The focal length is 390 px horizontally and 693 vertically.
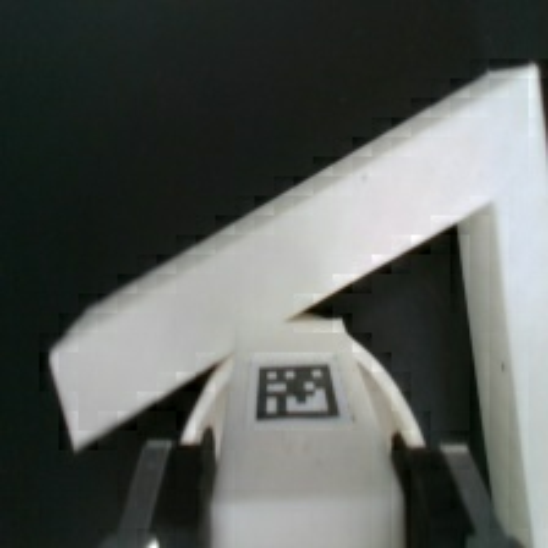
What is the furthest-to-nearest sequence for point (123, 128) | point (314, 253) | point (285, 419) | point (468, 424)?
point (468, 424) → point (123, 128) → point (314, 253) → point (285, 419)

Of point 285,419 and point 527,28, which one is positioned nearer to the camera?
point 285,419

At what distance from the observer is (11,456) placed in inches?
6.49

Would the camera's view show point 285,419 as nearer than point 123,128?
Yes

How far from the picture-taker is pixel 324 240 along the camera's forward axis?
12.8 centimetres

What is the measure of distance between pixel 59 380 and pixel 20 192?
52 millimetres

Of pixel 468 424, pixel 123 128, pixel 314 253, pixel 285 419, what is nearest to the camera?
pixel 285 419

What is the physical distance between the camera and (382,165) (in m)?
0.127

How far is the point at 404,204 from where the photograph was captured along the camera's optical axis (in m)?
0.128

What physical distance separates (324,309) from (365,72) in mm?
56

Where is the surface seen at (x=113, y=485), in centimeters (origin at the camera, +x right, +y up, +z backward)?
(-7.1, -5.3, -16.8)

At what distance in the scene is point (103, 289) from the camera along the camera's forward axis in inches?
6.20

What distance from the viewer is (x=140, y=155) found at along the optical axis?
152 mm

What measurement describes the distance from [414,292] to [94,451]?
0.465ft

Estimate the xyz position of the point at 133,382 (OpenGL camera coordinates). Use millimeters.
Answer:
(-49, -21, -130)

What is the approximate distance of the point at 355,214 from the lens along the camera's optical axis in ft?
0.420

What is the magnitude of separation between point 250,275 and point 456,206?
0.070m

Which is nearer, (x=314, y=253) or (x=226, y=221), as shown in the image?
(x=314, y=253)

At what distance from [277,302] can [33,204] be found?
0.101 meters

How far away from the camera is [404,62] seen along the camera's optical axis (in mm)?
152

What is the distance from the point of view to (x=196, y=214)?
0.156 m

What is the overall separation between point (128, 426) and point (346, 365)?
105 mm

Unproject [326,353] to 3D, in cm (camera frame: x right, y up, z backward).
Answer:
(1.4, -1.3, -10.8)
